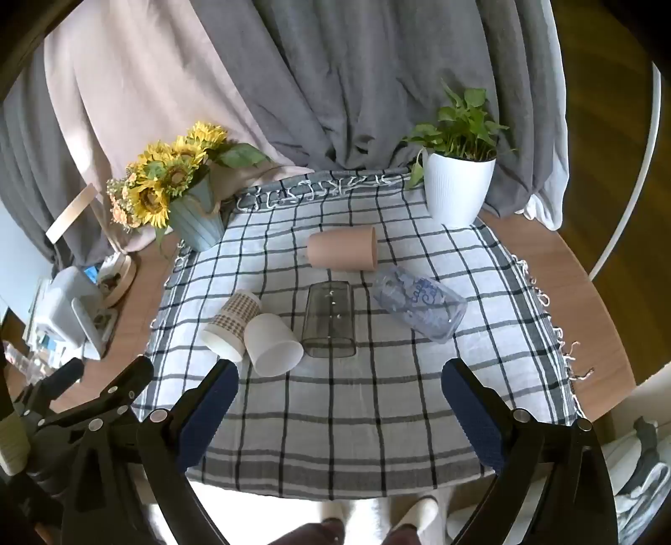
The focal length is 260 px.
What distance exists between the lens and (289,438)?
281 millimetres

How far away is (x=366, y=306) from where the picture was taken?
39.1cm

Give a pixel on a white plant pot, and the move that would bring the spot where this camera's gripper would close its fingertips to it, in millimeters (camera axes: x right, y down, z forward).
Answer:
(457, 189), offset (209, -212, 271)

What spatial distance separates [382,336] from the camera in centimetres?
35.5

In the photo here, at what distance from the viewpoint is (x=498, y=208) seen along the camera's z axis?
0.476m

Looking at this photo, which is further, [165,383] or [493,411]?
[165,383]

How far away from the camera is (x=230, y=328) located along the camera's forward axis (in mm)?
328

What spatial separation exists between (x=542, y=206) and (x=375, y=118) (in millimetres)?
430

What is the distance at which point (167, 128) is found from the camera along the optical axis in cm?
41.6

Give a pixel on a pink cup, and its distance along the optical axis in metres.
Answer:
[342,248], 0.398 metres

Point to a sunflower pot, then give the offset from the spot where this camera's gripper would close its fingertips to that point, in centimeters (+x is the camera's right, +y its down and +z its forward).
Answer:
(197,222), offset (-30.4, -17.7, 35.3)

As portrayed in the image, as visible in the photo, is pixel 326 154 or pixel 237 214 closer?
pixel 326 154

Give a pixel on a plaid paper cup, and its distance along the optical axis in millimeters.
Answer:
(233, 323), 335 millimeters

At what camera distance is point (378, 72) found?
0.346 meters

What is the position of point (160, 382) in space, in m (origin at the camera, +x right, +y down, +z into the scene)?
(-0.306, 0.162, 0.345)

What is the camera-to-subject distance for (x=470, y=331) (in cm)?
33.4

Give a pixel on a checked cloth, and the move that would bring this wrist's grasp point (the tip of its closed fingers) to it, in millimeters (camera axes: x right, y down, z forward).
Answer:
[348,424], offset (10, 129, 156)

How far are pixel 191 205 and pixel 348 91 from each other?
1.314 ft

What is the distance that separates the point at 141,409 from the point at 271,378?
0.265 metres

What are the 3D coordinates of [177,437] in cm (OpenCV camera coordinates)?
(-4.8, 4.5, 5.6)

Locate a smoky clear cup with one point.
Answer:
(329, 321)

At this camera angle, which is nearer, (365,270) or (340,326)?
(340,326)

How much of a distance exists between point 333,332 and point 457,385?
0.901 ft
